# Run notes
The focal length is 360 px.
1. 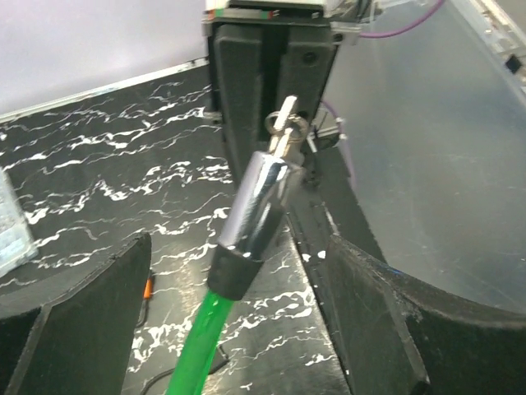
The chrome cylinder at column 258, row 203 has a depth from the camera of 5.2 inches.
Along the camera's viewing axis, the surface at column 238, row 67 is 7.0 inches out.
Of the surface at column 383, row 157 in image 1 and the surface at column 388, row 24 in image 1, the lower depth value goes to the surface at column 383, row 157 in image 1.
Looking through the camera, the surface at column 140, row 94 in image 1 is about 27.8 inches away.
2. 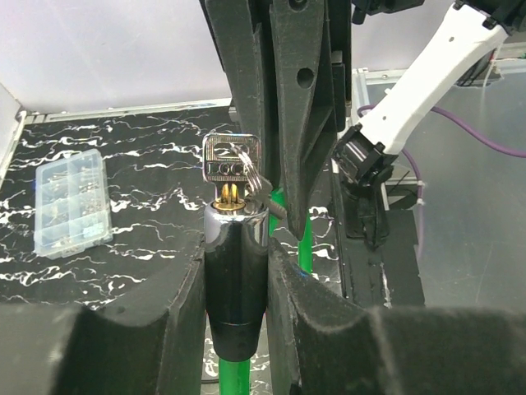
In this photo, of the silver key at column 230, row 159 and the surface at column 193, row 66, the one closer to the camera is the silver key at column 230, row 159.
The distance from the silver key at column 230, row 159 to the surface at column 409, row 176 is 24.0 inches.
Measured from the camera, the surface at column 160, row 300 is 3.1 inches away.
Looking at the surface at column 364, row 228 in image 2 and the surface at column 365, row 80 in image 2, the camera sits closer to the surface at column 364, row 228 in image 2.
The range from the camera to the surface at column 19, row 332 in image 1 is 2.4 inches.
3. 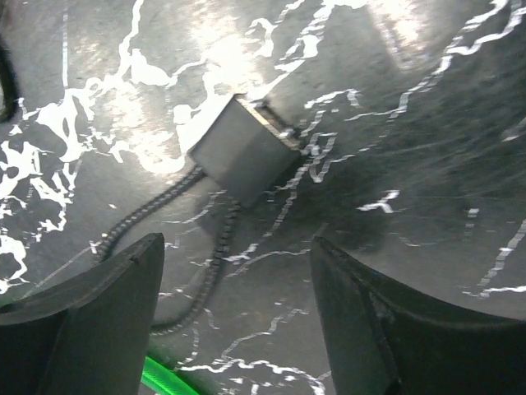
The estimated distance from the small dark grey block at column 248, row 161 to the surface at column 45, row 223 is 4.8 inches.
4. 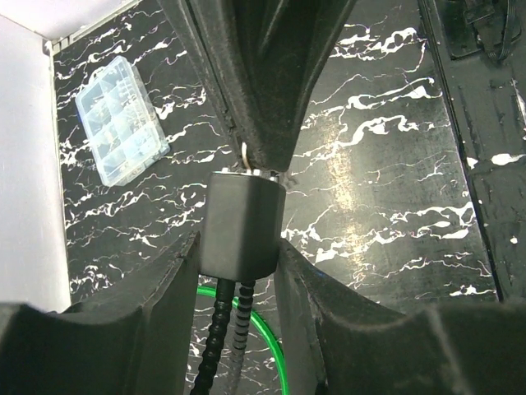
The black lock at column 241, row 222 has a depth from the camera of 4.0 inches.
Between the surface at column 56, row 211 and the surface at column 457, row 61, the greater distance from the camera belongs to the surface at column 56, row 211.
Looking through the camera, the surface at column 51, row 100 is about 29.7 inches away.
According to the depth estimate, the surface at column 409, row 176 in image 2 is 25.8 inches from the camera.
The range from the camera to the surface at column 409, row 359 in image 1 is 3.1 inches.
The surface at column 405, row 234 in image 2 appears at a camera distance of 24.1 inches.
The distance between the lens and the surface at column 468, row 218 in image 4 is 16.5 inches.
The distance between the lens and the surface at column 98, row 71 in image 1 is 28.6 inches.
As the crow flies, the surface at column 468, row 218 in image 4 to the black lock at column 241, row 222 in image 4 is 15.8 inches.
